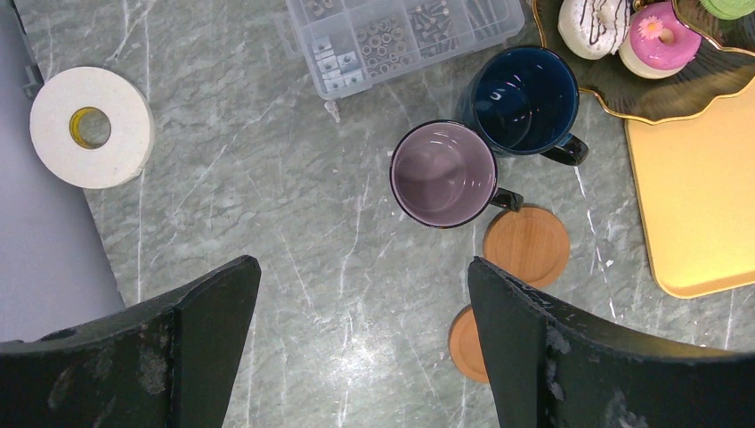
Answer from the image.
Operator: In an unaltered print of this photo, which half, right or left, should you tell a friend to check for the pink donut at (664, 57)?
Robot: right
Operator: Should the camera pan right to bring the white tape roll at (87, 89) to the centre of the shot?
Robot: no
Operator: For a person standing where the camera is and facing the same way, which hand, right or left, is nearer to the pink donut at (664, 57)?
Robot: right
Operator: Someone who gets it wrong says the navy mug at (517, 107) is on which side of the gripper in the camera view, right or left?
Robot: left
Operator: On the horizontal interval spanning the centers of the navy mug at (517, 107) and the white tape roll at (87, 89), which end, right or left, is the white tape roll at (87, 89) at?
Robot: left
